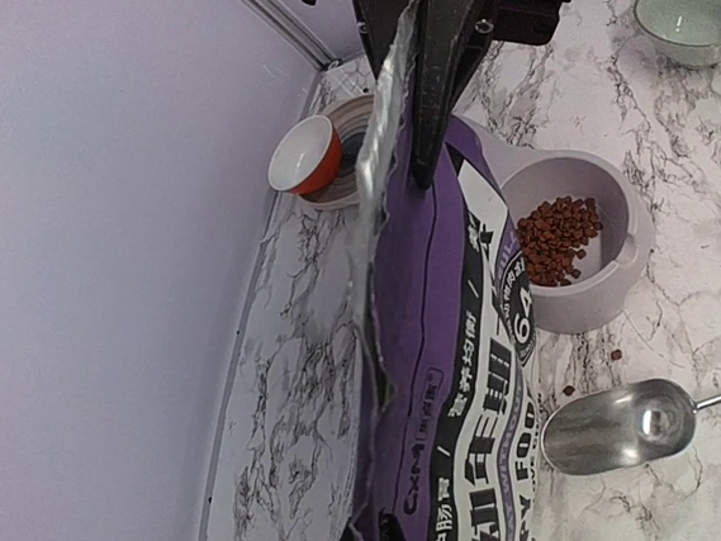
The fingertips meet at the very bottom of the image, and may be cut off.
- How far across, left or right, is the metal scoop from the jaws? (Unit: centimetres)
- Close to 18.7 centimetres to the right.
